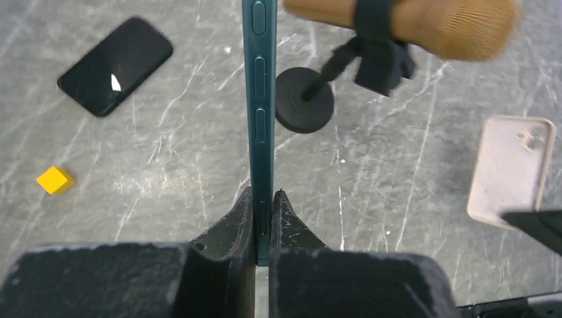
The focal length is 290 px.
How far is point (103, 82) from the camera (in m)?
0.39
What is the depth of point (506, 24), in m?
0.19
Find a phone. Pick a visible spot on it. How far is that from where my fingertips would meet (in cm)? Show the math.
Where the fingertips would meet: at (268, 194), depth ≈ 14.9 cm
Phone: at (129, 54), depth ≈ 40.4 cm
Forward = object depth - fingertip depth = 40.4 - 14.9 = 25.5 cm
Right of the fingertips ≈ -20.8 cm
Down from the fingertips ≈ -16.9 cm
Total distance = sqrt(forward^2 + right^2 + down^2) = sqrt(25.5^2 + (-20.8)^2 + (-16.9)^2) = 37.0 cm
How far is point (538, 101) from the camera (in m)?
0.61
